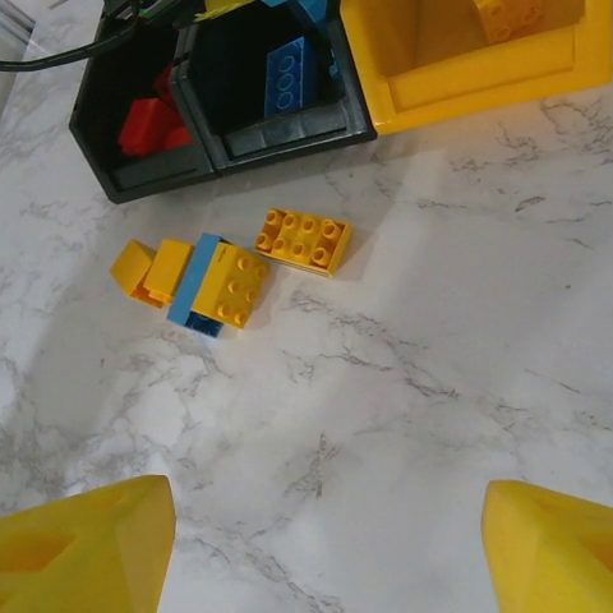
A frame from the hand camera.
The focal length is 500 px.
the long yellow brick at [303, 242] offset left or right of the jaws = 17 millimeters to the left.
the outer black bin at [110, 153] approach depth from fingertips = 347 millimeters.
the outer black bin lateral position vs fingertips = 178 millimeters to the left.
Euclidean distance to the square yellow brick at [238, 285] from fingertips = 238 millimeters.
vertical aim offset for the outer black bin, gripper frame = 19 millimeters up.
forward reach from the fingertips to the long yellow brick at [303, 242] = 226 millimeters.
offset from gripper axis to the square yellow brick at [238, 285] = 58 millimeters to the left; 46 millimeters down.
